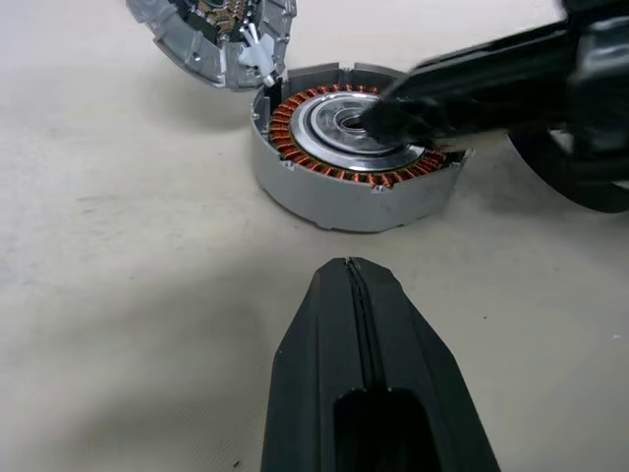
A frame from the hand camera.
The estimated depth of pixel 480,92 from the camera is 120 millimetres.
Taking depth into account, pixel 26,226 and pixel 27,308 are 39 millimetres apart.
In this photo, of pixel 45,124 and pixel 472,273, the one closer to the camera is pixel 472,273.
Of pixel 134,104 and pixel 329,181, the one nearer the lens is pixel 329,181.
